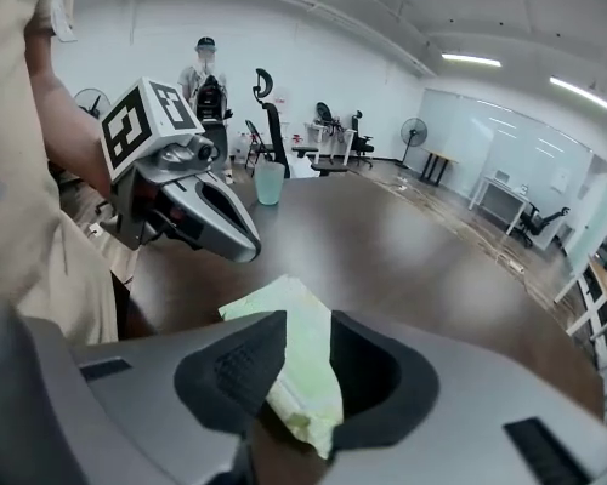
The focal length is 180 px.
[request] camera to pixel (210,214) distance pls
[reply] About 153 millimeters.
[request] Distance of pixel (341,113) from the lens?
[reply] About 3208 millimeters.
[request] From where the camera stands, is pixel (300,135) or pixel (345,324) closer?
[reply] Pixel (345,324).
